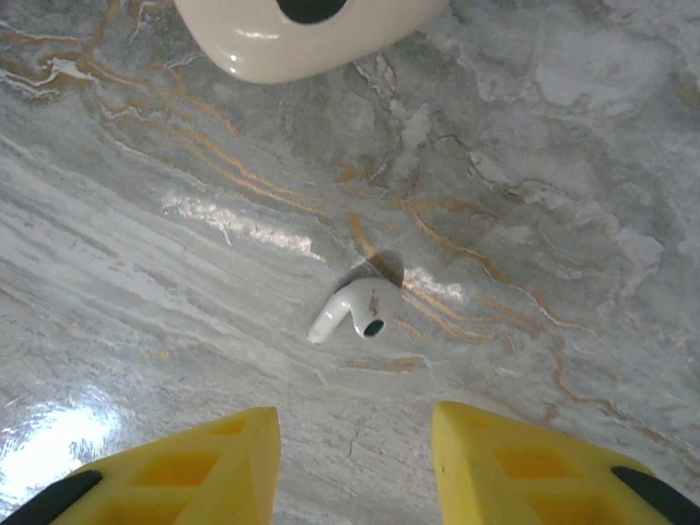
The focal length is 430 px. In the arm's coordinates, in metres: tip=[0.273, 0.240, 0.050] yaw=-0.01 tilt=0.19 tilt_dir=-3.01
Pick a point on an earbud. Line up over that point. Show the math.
Earbud: at (370, 298)
Spot straight below the gripper: (377, 331)
Error right in the image ≈ -0.002 m
Error up in the image ≈ 0.010 m
Image right, in the arm's axes = (cos(yaw), sin(yaw)) = (cos(-0.01), sin(-0.01)) = (1.000, -0.010)
Image up, in the arm's axes = (-sin(yaw), cos(yaw)) = (0.010, 1.000)
Move = error right × image right + error up × image up = -0.002 × (1.000, -0.010) + 0.010 × (0.010, 1.000) = (-0.002, 0.010) m
Target = tip + move = (0.273, 0.240) + (-0.002, 0.010) = (0.271, 0.250) m
Length of the move = √((-0.002)² + 0.010²) = 0.010 m
Lined up before moving (within 0.02 m)? 0.010 < 0.02, so yes
